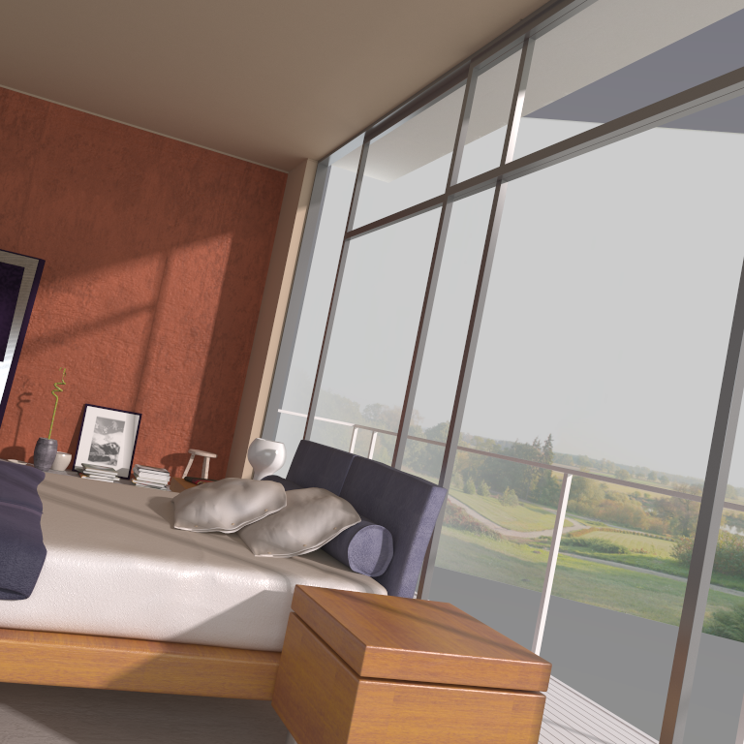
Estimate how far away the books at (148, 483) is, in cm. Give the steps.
Edges: (133, 483), (168, 483)
True span ≈ 28.2 cm
Span in pixels = 168 − 133 = 35 px
Focal length ≈ 860 px
Depth = focal length × true span / span in pixels = 860 × 28.2 / 35 = 692.9 cm
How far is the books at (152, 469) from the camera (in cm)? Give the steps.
Edges: (133, 468), (169, 471)
True span ≈ 29.1 cm
Span in pixels = √((169 − 133)² + (471 − 468)²) = 36 px
Depth = focal length × true span / span in pixels = 860 × 29.1 / 36 = 695.2 cm
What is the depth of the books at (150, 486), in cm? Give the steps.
Edges: (132, 482), (169, 488)
True span ≈ 29.7 cm
Span in pixels = √((169 − 132)² + (488 − 482)²) = 37 px
Depth = focal length × true span / span in pixels = 860 × 29.7 / 37 = 690.3 cm
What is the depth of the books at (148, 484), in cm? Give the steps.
Edges: (132, 482), (169, 487)
True span ≈ 30.2 cm
Span in pixels = √((169 − 132)² + (487 − 482)²) = 37 px
Depth = focal length × true span / span in pixels = 860 × 30.2 / 37 = 701.9 cm
